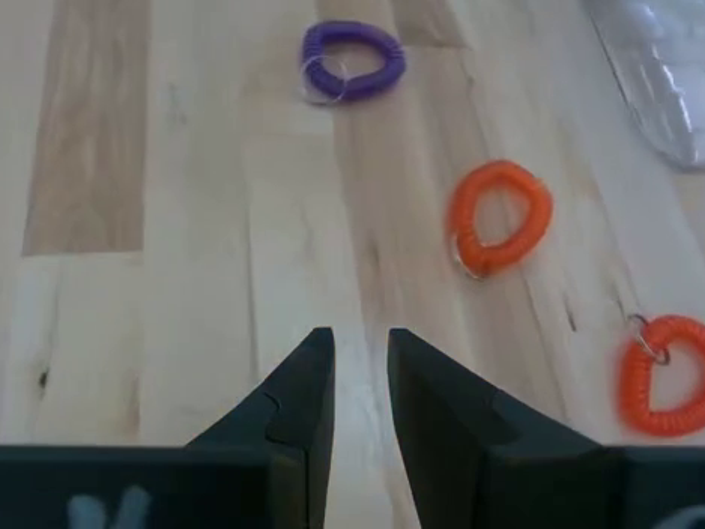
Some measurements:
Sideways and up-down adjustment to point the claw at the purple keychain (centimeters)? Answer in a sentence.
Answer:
The lateral and vertical move bringing the gripper in line with the purple keychain is 0.3 cm left and 7.9 cm up.
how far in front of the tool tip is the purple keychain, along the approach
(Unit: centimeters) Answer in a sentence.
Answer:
The axial distance from the jaws to the purple keychain is 18.2 cm.
